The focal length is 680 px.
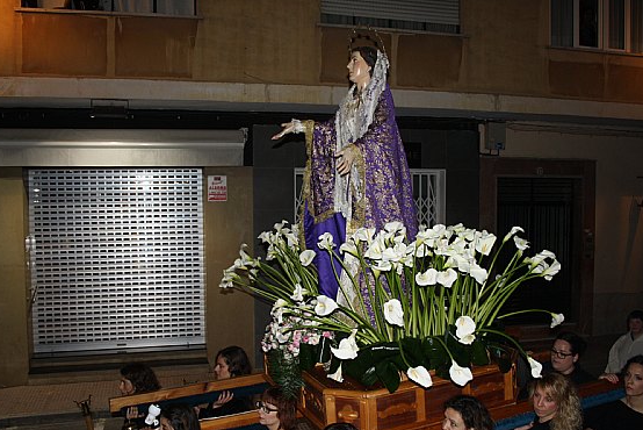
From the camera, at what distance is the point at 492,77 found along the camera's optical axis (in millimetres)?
10659

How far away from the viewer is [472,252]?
3644 millimetres

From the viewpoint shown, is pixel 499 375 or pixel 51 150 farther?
pixel 51 150

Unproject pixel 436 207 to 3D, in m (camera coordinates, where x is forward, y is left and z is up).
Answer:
(10.99, -1.85, 0.12)

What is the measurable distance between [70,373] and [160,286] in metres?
1.74

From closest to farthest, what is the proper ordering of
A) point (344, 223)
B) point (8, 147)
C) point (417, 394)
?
point (417, 394)
point (344, 223)
point (8, 147)

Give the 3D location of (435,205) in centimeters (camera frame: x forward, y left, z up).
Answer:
(1101, -184, 16)

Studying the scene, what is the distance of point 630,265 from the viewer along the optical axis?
1243 centimetres

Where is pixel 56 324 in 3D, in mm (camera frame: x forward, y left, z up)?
(9944, 3865, -1599)

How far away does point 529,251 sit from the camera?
1163cm

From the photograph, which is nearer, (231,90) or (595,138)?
(231,90)

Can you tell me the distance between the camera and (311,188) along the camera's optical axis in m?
4.47

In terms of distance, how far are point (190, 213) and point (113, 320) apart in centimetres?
195

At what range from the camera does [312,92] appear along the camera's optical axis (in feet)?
32.1

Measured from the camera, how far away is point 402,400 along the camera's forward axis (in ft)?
11.4

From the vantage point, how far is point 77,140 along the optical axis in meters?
9.24

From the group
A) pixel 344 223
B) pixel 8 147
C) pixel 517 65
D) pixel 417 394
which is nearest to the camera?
pixel 417 394

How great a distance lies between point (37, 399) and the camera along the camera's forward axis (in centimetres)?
889

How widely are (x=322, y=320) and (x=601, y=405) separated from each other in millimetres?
2410

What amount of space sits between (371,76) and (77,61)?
602 cm

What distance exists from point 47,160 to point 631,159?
9.86 metres

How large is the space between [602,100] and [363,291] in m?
8.66

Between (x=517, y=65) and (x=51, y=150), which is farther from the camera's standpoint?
(x=517, y=65)
